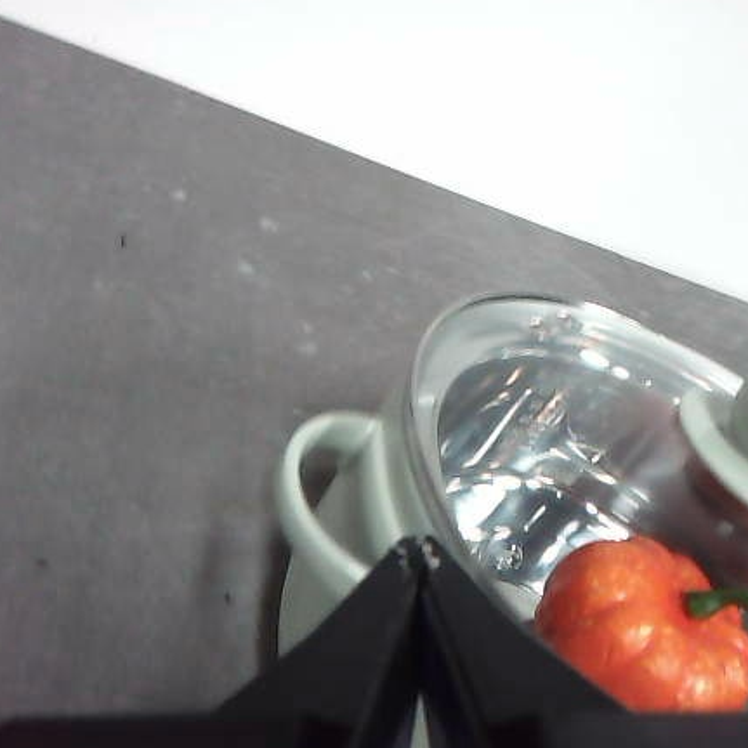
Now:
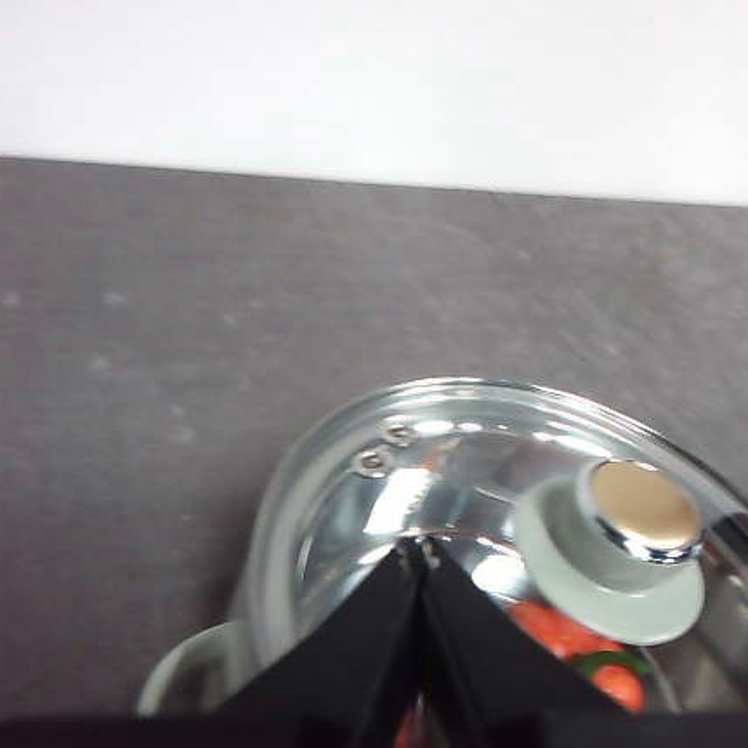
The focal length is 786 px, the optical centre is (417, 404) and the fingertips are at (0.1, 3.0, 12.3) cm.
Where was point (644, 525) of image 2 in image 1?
out of view
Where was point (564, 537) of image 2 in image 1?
[736, 429]
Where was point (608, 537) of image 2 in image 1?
out of view
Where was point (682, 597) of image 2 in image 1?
out of view
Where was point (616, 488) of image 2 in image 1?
out of view
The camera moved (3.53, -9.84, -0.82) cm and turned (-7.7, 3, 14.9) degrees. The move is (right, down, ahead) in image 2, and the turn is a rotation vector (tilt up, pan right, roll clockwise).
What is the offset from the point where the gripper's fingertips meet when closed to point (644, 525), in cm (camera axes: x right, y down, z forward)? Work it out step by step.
In image 1: out of view, so can't triangulate
Estimated depth ≈ 25.5 cm
Right of the camera = (x − centre x) × depth / focal length = (644 − 417) × 25.5 / 786 = 7.4 cm
Down from the camera = (y − centre y) × depth / focal length = (525 − 404) × 25.5 / 786 = 3.9 cm
Offset = (right, down, depth) − fingertips = (7.4, 3.9, 25.5) − (0.1, 3.0, 12.3) = (7.3, 0.9, 13.2) cm
Between the fingers? no
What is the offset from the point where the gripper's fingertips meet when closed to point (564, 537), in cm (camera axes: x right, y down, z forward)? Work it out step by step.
In image 1: (736, 429)
Lens distortion: small
With the camera's turn undone = (736, 429) rotated by (7.7, -3, -14.9) degrees = (675, 248)
Disparity in y = 248 − 537 = -289 px
Pixels from centre = 248 − 404 = -156 px
Depth = (focal length × move down − pixels from centre × move ahead) / disparity = (786 × (-9.84) − (-156) × (-0.82)) / (-289) = (-7734.24 − 127.92) / (-289) = -7862.16 / (-289) = 27.2 cm
Right of the camera = (x − centre x) × depth / focal length = (564 − 417) × 27.2 / 786 = 5.1 cm
Down from the camera = (y − centre y) × depth / focal length = (537 − 404) × 27.2 / 786 = 4.6 cm
Offset = (right, down, depth) − fingertips = (5.1, 4.6, 27.2) − (0.1, 3.0, 12.3) = (5.0, 1.6, 14.9) cm
Between the fingers? no
